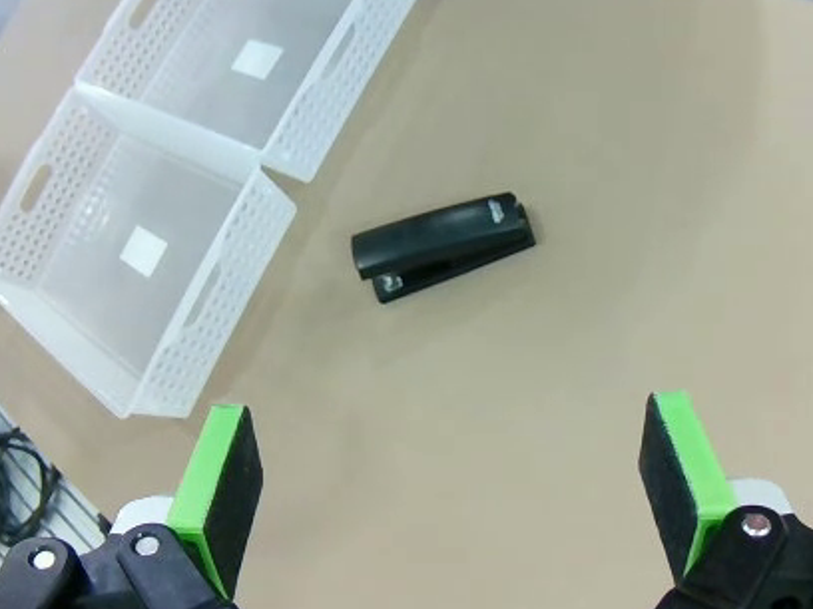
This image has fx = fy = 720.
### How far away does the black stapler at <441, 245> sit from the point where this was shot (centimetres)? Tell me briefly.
The black stapler at <441, 245> lies at roughly 46.3 centimetres from the camera.

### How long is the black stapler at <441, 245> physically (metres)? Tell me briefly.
The overall length of the black stapler at <441, 245> works out to 0.115 metres.

